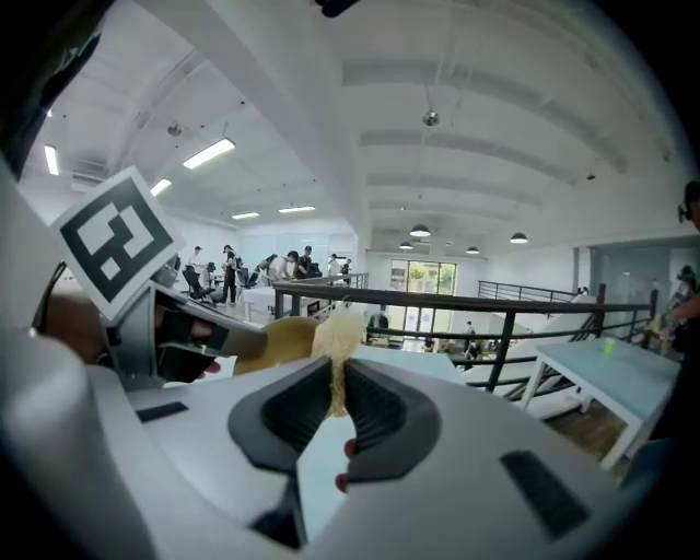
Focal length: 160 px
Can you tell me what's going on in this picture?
A gripper with dark jaws holds a pale yellowish item in a bright, white-walled upper-floor space with dark railings, where several people are standing or working in the background.
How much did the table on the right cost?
I can't tell from a photo.
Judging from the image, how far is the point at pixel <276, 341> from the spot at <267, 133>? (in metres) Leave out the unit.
3.71
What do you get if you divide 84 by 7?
It's 12.
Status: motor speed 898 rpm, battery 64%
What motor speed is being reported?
The reported motor speed is 898 rpm.
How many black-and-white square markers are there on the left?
There is one black-and-white square marker.
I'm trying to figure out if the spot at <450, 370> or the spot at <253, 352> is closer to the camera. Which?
spot at <253, 352>
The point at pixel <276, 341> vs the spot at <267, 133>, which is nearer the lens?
point at pixel <276, 341>
